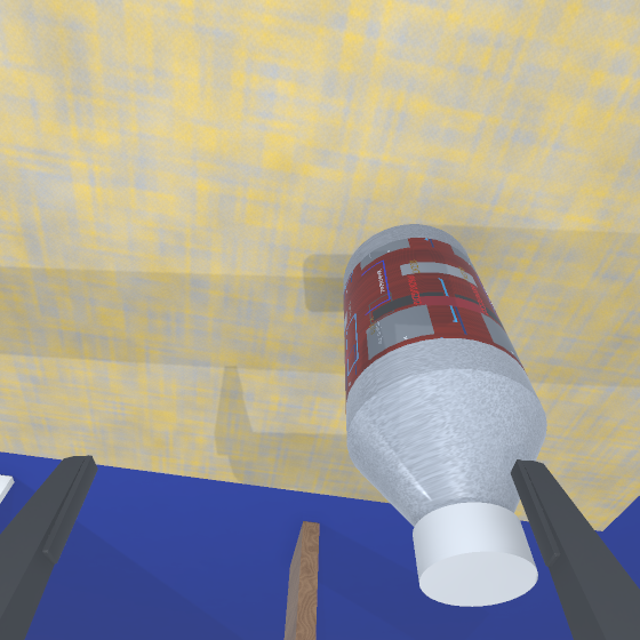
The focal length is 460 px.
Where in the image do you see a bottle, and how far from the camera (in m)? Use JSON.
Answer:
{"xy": [440, 412], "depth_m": 0.132}

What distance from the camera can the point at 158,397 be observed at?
0.964 ft

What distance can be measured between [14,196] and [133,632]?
2723 mm

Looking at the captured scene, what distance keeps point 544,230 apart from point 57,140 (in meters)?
0.227

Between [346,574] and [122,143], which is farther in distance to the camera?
[346,574]

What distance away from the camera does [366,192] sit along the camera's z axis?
21.0 cm

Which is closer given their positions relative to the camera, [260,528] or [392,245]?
[392,245]

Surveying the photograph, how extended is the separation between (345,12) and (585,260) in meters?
0.160

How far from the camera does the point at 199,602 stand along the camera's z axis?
2.046 m

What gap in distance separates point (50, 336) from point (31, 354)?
0.022m

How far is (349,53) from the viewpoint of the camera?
178 mm

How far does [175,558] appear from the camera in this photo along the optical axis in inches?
71.46

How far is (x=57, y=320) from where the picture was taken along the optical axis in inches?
10.22

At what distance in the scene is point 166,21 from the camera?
174mm

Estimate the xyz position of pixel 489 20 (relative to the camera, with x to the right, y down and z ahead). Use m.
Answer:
(0.063, -0.112, 0.170)

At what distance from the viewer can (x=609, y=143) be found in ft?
0.639

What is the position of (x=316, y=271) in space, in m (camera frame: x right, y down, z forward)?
(-0.002, -0.025, 0.236)

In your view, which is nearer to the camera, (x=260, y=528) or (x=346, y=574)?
(x=260, y=528)
